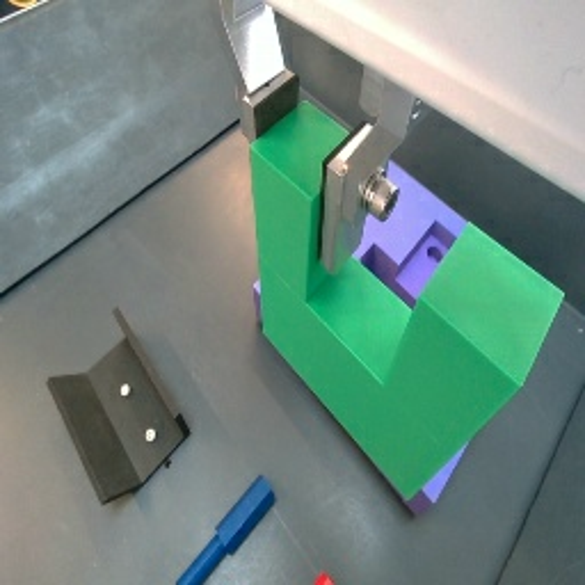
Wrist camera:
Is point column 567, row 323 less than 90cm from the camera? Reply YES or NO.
YES
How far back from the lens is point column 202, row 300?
44.1cm
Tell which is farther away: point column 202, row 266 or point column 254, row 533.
point column 202, row 266
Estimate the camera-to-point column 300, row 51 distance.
59.0cm
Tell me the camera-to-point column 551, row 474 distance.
34.5cm
